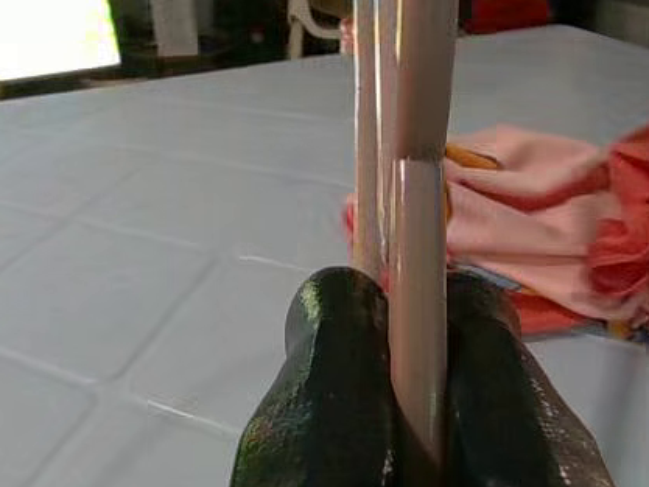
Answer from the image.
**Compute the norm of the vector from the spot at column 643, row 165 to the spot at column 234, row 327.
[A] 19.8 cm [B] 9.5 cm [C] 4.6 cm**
[A] 19.8 cm

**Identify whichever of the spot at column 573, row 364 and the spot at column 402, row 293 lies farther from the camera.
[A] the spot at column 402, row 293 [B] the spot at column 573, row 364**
[B] the spot at column 573, row 364

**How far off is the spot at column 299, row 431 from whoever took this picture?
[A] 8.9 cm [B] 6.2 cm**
[B] 6.2 cm

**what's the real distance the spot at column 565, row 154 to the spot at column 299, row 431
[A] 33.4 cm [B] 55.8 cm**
[A] 33.4 cm

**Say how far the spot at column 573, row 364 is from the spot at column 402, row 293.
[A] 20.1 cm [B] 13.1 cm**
[A] 20.1 cm

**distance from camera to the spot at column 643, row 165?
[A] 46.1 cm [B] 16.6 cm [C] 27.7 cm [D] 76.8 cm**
[C] 27.7 cm

